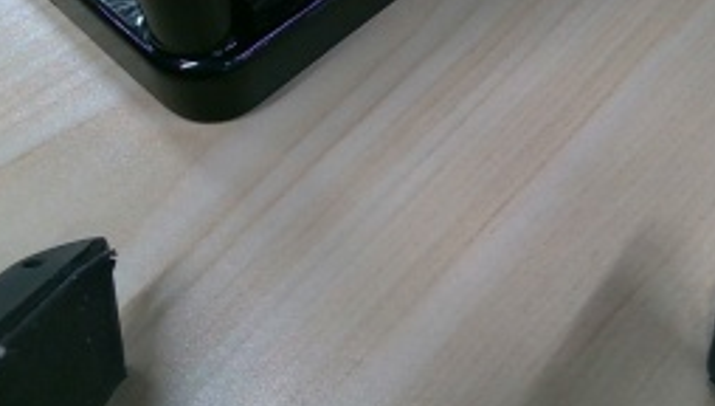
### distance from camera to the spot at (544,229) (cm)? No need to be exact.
11 cm

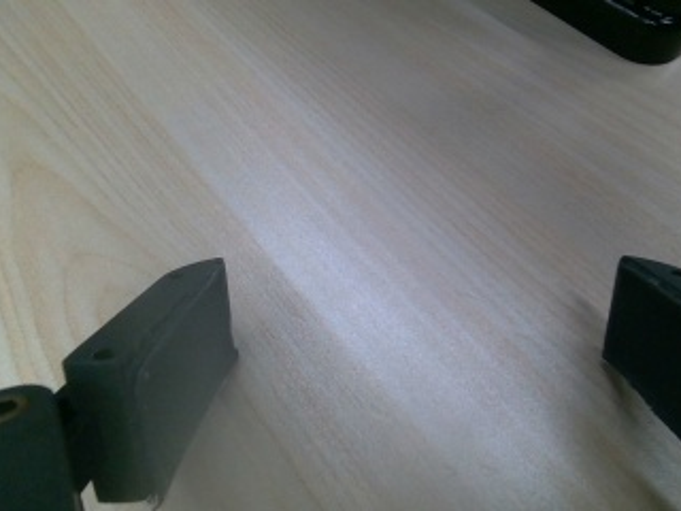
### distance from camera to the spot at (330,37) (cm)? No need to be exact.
15 cm

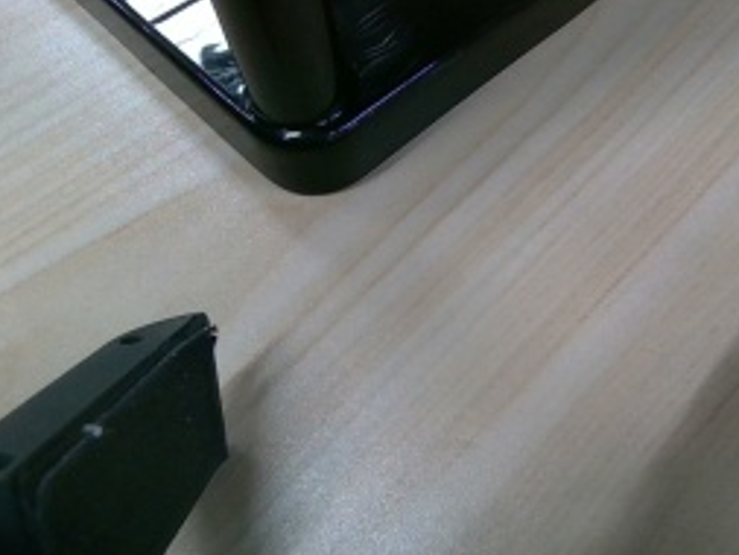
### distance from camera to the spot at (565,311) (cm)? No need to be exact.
10 cm

